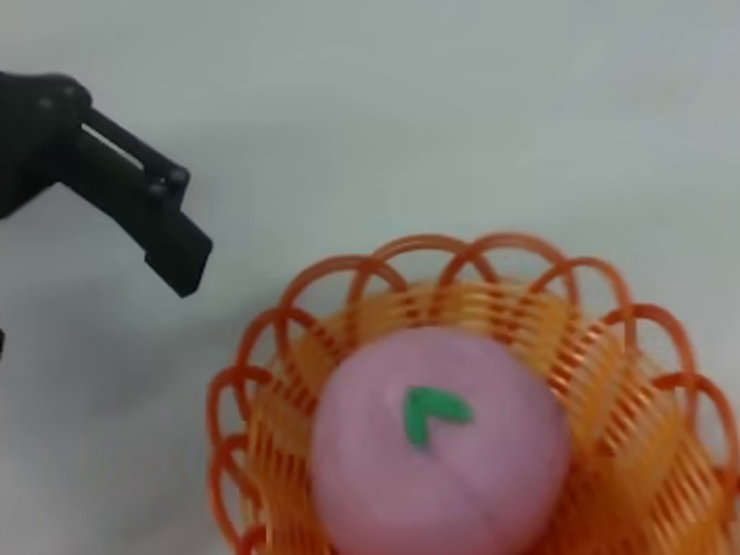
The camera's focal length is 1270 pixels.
- depth of the spot at pixel (x=594, y=168)
- 483 millimeters.
- depth of the spot at pixel (x=223, y=225)
- 487 millimeters.
- depth of the spot at pixel (x=198, y=26)
- 639 millimeters.
- depth of the spot at pixel (x=516, y=120)
- 520 millimeters.
- depth of the spot at pixel (x=732, y=296)
- 412 millimeters.
- depth of the spot at pixel (x=189, y=45)
- 622 millimeters.
- Based on this photo, what's the distance between the spot at pixel (x=189, y=45) and the spot at pixel (x=594, y=168)?
- 234 millimeters.
